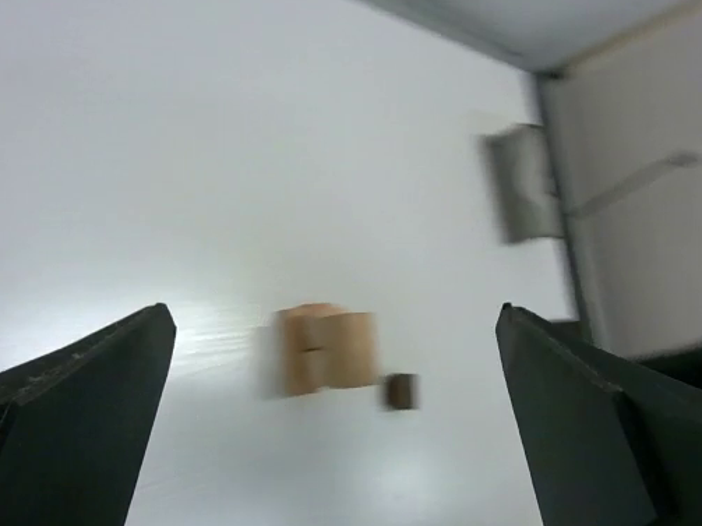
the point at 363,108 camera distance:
0.640 meters
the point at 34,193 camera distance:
0.374 meters
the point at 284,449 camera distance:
0.474 meters
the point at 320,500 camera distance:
0.489 meters
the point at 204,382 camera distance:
0.434 meters
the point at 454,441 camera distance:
0.632 meters
